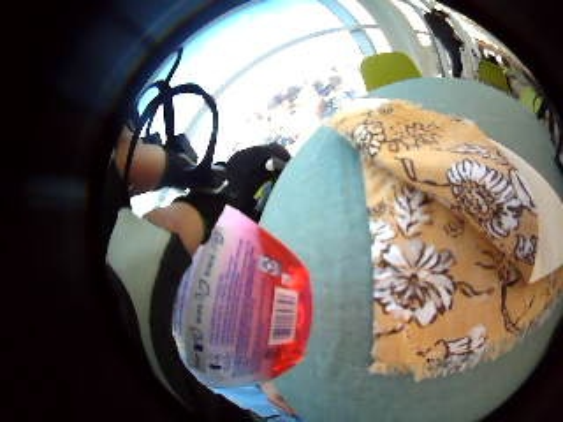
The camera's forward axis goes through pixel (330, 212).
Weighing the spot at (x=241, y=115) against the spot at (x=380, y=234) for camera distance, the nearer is the spot at (x=380, y=234).
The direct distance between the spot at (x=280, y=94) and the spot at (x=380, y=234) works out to 297.4 centimetres.
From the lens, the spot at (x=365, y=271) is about 12.9 centimetres away.
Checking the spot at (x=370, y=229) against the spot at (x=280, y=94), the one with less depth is the spot at (x=370, y=229).
